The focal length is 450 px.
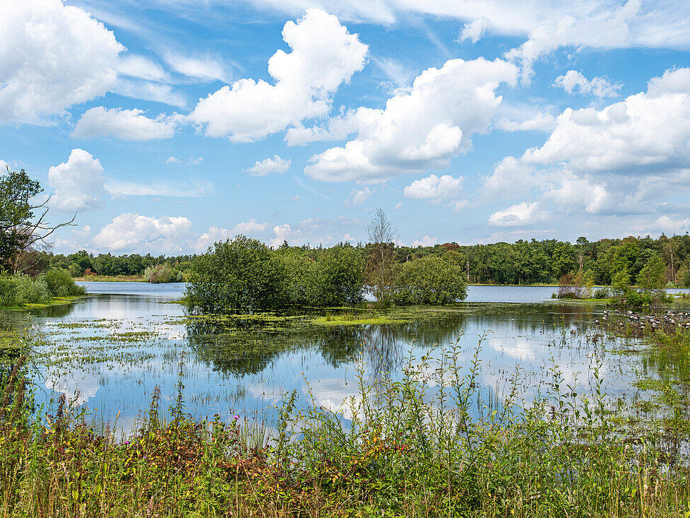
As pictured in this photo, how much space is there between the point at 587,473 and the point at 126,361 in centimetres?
1511

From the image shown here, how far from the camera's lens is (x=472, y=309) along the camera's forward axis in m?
39.4

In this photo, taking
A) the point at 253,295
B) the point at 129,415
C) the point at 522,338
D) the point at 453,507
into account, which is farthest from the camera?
the point at 253,295

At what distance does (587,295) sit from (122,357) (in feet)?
190

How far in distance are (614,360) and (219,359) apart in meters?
14.0

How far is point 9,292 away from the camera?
35898 millimetres

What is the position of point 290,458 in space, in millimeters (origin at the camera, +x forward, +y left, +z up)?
(6472, 778, -2856)

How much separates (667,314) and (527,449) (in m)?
29.8

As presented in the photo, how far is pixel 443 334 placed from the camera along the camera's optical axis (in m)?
22.7

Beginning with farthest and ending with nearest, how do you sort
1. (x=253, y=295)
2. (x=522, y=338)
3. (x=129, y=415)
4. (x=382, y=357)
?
(x=253, y=295)
(x=522, y=338)
(x=382, y=357)
(x=129, y=415)

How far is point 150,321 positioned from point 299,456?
26135 millimetres

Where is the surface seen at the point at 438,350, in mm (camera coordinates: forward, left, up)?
(17649, -3655, -3608)

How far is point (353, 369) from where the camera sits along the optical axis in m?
14.7

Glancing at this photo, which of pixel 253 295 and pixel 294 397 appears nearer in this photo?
pixel 294 397

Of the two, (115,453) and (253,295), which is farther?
(253,295)

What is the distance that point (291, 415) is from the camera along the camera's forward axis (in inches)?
377

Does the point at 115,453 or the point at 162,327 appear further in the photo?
the point at 162,327

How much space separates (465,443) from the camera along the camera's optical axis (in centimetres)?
522

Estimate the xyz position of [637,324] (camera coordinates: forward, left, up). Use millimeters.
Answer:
(25313, -16510, -3723)

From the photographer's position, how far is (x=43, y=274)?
5337 centimetres

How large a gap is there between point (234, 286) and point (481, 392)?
90.3ft

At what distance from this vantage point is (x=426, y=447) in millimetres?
5189

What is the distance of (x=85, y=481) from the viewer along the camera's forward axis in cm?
442
